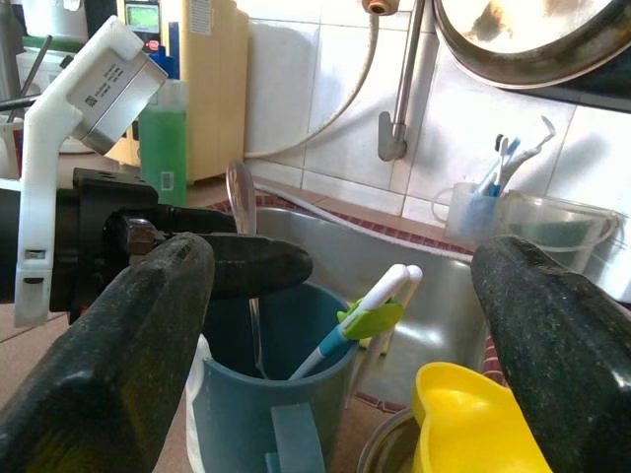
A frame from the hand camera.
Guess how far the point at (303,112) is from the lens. 68.7 cm.
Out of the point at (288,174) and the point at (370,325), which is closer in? The point at (370,325).
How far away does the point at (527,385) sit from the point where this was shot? 7.4 cm.
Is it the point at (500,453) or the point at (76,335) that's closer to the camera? The point at (76,335).
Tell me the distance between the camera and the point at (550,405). 6.7 cm.
